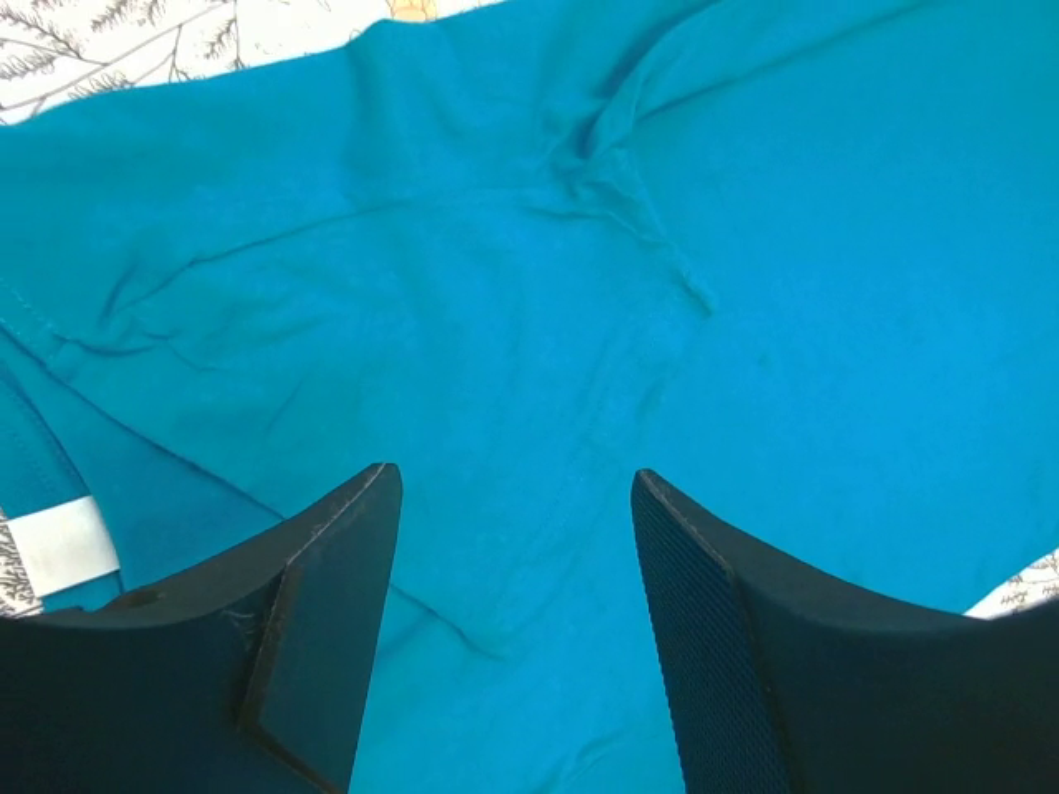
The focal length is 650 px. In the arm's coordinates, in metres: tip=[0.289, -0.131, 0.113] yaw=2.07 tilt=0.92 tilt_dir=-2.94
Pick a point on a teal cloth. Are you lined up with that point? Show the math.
Teal cloth: pixel (523, 252)
Spot straight below the gripper: (423, 448)
Gap right in the picture: about 0.038 m
Gap up in the picture: about 0.074 m
Picture right, in the arm's axes = (cos(yaw), sin(yaw)) = (cos(2.07), sin(2.07)) = (-0.479, 0.878)
Picture up, in the arm's axes = (-sin(yaw), cos(yaw)) = (-0.878, -0.479)
Move = gap right * picture right + gap up * picture up = 0.038 * (-0.479, 0.878) + 0.074 * (-0.878, -0.479) = (-0.083, -0.002) m
Target = tip + move = (0.289, -0.131) + (-0.083, -0.002) = (0.206, -0.133) m
Distance to move = sqrt((-0.083)^2 + (-0.002)^2) = 0.083 m
Lined up (within 0.02 m)? 0.083 >= 0.02, so no
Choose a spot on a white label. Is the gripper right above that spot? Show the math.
White label: pixel (63, 545)
Spot straight below the gripper: (423, 448)
Gap right in the picture: about -0.113 m
Gap up in the picture: about -0.027 m
Picture right, in the arm's axes = (cos(yaw), sin(yaw)) = (cos(2.07), sin(2.07)) = (-0.479, 0.878)
Picture up, in the arm's axes = (-sin(yaw), cos(yaw)) = (-0.878, -0.479)
Move = gap right * picture right + gap up * picture up = -0.113 * (-0.479, 0.878) + (-0.027) * (-0.878, -0.479) = (0.078, -0.086) m
Target = tip + move = (0.289, -0.131) + (0.078, -0.086) = (0.367, -0.217) m
Distance to move = sqrt(0.078^2 + (-0.086)^2) = 0.116 m
Lined up (within 0.02 m)? 0.116 >= 0.02, so no
